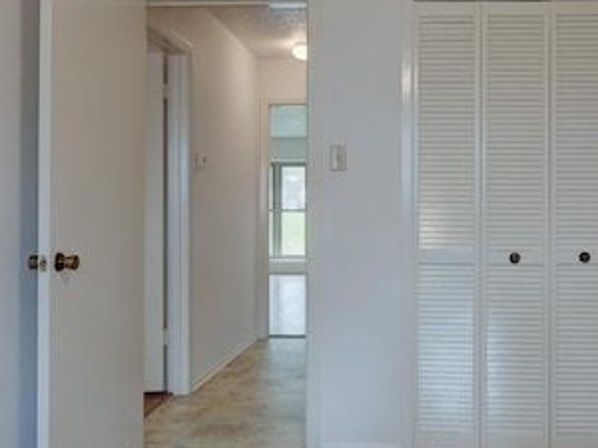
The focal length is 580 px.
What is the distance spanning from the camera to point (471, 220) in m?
2.52

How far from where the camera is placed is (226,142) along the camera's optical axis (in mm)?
4438

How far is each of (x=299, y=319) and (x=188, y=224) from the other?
9.28 ft

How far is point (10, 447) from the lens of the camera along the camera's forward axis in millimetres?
2178

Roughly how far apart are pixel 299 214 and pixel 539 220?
26.9 ft

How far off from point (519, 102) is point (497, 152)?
0.24m

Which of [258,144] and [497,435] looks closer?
[497,435]

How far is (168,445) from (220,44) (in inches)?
105

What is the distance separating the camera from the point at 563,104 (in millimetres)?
2424

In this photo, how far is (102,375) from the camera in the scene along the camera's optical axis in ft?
8.06

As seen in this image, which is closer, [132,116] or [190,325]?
[132,116]

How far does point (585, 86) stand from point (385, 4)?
968 millimetres

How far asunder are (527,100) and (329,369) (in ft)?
4.92

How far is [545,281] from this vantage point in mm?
2460

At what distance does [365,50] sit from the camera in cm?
259

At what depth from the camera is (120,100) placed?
2576mm

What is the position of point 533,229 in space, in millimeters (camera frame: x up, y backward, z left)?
(-27, -2468, -1054)

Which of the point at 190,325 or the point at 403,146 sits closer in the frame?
the point at 403,146

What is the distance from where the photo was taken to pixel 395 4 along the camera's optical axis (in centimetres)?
256

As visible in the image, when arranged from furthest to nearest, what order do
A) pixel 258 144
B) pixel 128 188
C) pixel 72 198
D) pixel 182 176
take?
pixel 258 144
pixel 182 176
pixel 128 188
pixel 72 198

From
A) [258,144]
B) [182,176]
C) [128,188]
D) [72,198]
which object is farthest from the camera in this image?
[258,144]

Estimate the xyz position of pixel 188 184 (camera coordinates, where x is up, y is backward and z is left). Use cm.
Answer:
(25, -370, 64)

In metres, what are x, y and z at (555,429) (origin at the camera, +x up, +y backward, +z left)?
(-0.92, -2.45, -1.15)
